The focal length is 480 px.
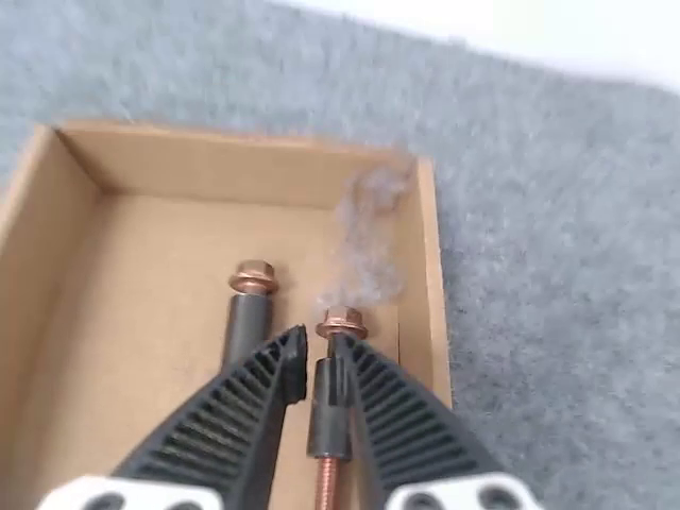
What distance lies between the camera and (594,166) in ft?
0.851

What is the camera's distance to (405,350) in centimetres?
19.6

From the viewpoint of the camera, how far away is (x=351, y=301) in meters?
0.212

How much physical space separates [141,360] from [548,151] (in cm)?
22.6

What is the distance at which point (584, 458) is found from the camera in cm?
18.8

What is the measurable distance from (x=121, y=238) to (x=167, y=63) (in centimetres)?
11.6

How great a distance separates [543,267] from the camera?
226 millimetres

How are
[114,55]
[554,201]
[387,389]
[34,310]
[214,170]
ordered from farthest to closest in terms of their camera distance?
[114,55]
[554,201]
[214,170]
[34,310]
[387,389]

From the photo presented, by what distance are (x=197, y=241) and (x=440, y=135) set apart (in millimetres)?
140

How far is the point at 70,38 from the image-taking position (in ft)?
0.903

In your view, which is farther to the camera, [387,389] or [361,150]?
[361,150]

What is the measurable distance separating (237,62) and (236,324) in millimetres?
165

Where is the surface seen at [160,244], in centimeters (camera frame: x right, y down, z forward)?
(-8.6, -0.5, 21.6)

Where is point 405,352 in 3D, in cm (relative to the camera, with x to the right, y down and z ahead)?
(2.2, 3.9, 19.6)

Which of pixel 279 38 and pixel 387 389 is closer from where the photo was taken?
pixel 387 389

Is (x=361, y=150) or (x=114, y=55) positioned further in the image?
(x=114, y=55)

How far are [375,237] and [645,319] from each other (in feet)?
0.420

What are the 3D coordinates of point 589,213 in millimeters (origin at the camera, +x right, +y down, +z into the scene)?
(120, -22, 243)

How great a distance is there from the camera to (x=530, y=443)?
0.188 meters

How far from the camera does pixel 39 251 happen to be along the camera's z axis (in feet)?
0.605

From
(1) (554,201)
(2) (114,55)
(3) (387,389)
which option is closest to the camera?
(3) (387,389)

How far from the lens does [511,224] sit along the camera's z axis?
0.776ft

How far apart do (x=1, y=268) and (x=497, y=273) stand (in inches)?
7.74
